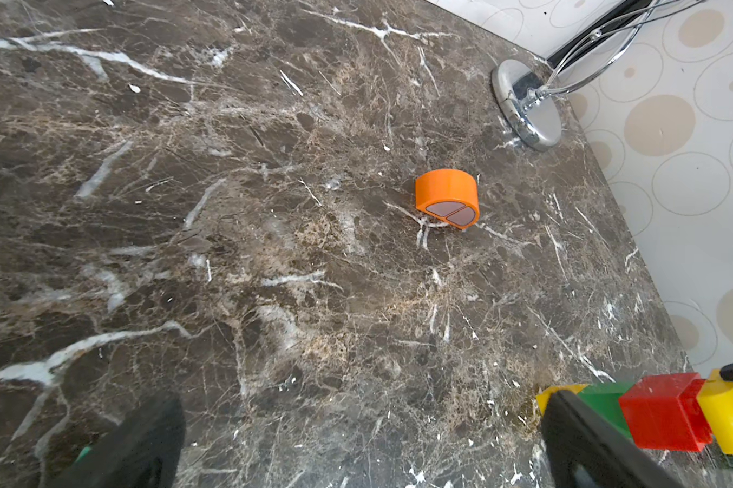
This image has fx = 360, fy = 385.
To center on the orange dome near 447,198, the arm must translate right.
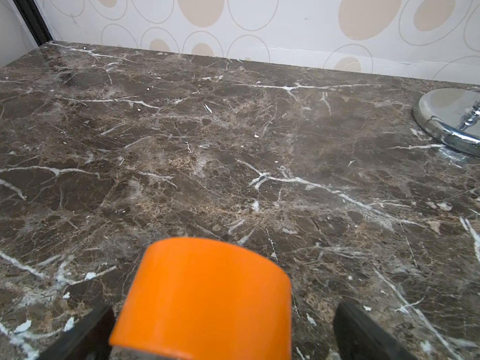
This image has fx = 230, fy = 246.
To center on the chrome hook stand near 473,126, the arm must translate right.
